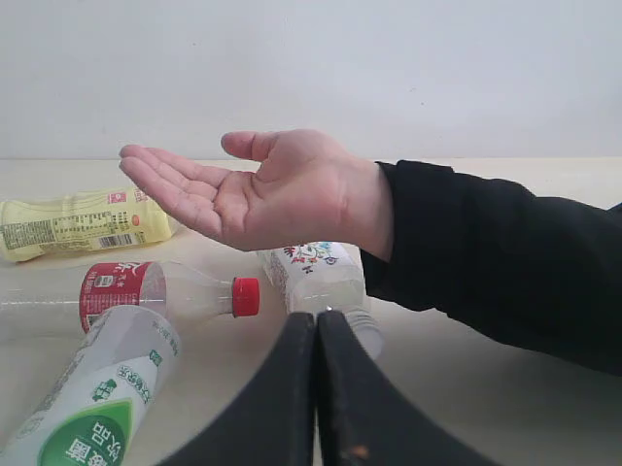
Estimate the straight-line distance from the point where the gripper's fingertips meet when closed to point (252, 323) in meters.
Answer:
0.30

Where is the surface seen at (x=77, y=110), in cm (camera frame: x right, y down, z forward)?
(-32.3, -14.4, 67.2)

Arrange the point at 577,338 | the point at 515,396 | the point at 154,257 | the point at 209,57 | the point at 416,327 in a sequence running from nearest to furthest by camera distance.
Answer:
the point at 577,338, the point at 515,396, the point at 416,327, the point at 154,257, the point at 209,57

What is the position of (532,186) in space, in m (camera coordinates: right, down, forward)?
(0.278, -0.034, 0.603)

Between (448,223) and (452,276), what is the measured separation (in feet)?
0.09

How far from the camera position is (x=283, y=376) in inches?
3.38

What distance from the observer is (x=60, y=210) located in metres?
0.47

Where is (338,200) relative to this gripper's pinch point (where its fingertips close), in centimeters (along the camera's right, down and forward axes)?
(1.4, -4.1, 12.9)

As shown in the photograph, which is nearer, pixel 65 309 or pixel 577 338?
pixel 577 338

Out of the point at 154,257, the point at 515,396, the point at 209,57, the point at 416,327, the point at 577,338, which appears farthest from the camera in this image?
the point at 209,57

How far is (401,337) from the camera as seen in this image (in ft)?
1.28

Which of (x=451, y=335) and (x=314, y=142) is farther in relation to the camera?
(x=451, y=335)

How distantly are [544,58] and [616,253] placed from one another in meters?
0.44

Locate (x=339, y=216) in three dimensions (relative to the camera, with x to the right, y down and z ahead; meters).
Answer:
(0.016, 0.002, 0.250)

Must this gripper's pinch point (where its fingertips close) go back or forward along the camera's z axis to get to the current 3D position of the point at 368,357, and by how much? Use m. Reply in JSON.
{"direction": "back", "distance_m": 0.027}

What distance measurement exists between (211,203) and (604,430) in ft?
0.96

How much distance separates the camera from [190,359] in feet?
1.24

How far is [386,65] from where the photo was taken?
0.61 metres

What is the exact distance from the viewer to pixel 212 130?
0.68 m

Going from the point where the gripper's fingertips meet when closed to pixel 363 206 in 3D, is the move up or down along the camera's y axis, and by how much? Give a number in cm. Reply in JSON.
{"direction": "up", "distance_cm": 3.8}

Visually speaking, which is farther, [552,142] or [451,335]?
[552,142]

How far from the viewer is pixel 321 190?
0.25 metres

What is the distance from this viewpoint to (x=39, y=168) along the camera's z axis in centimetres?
69.3

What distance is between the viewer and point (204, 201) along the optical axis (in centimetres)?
27.6

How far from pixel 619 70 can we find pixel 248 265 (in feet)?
1.70

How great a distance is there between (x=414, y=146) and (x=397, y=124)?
42 millimetres

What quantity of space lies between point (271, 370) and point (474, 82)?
606 mm
